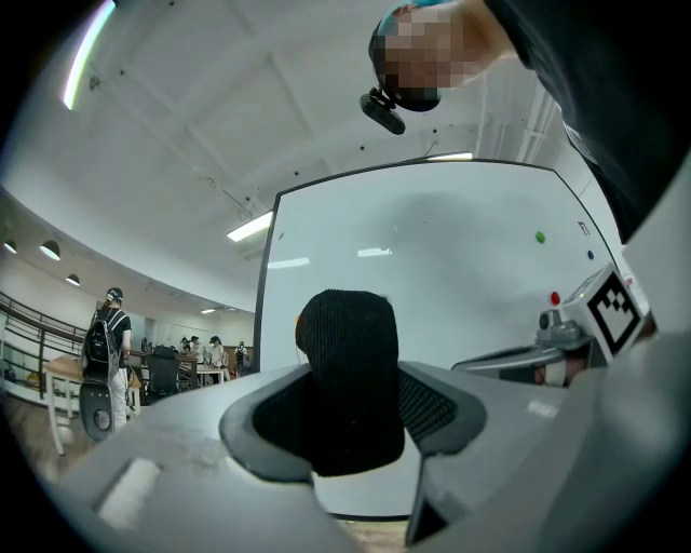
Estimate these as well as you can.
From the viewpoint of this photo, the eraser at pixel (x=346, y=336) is 9.4 centimetres away.
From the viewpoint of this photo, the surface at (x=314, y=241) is 39.9 centimetres away.
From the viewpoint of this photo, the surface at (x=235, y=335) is 345.8 centimetres away.
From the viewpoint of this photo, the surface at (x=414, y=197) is 38.2 centimetres away.
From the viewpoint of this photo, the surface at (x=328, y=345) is 9.4 centimetres away.
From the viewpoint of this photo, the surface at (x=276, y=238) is 43.8 centimetres away.
